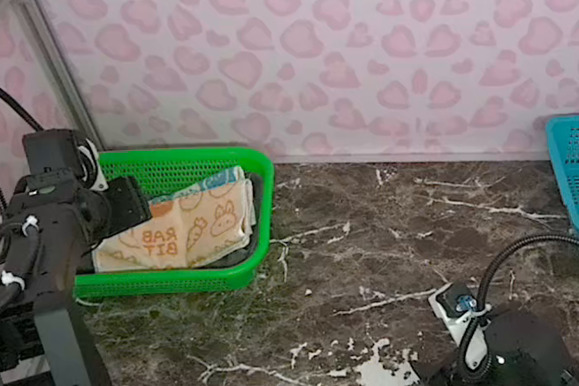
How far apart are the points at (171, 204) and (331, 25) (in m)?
0.387
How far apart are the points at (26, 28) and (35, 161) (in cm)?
37.0
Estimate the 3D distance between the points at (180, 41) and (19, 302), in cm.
64.3
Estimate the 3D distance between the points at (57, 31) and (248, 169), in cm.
37.0
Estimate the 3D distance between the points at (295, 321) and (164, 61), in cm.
48.8
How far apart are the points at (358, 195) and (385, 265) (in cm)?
16.2
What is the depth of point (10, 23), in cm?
98.3
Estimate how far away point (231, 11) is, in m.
1.033
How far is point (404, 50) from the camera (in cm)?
109.6
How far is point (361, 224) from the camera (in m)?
1.136
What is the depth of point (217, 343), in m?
0.992
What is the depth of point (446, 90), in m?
1.161
